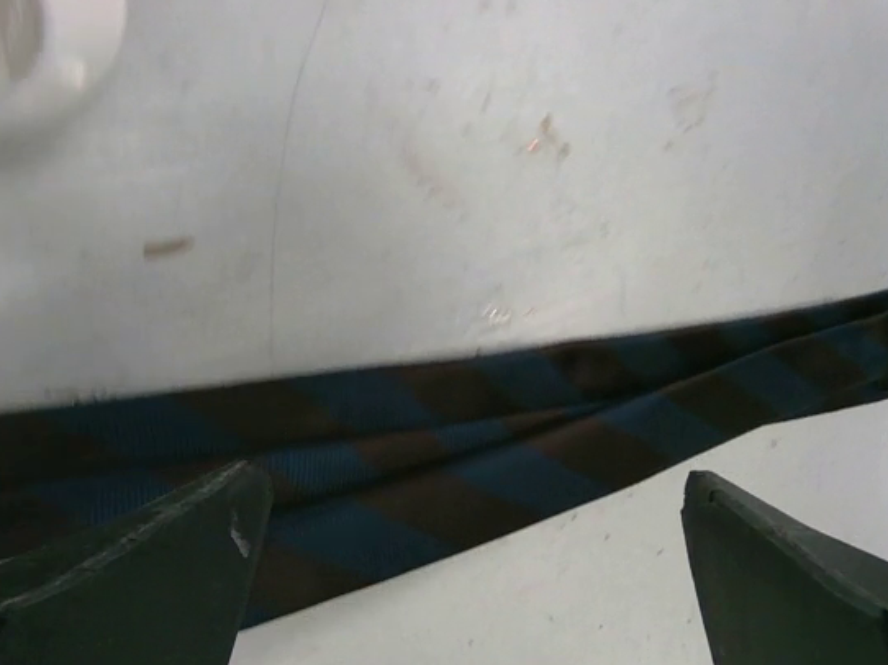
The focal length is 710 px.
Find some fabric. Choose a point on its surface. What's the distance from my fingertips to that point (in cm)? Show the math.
Where the fingertips would meet: at (471, 482), depth ≈ 14.9 cm
Fabric: at (430, 454), depth ≈ 23.6 cm
Forward = object depth - fingertip depth = 23.6 - 14.9 = 8.7 cm
Right of the fingertips ≈ -1.7 cm
Down from the fingertips ≈ 0.1 cm
Total distance = sqrt(forward^2 + right^2 + down^2) = sqrt(8.7^2 + (-1.7)^2 + 0.1^2) = 8.9 cm
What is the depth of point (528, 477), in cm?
25.8
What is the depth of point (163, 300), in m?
0.185
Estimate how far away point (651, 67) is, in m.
0.255
